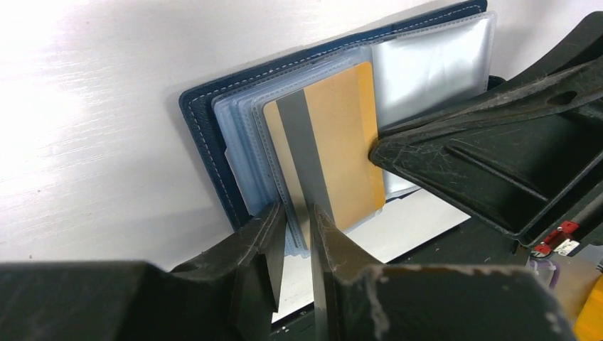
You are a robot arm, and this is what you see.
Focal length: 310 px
The sideways correction needed to align the end effector with the card holder located at [198, 99] is 0.037 meters to the left.
The gripper's remaining advance to be level with the card holder located at [198, 99] is 0.016 meters.
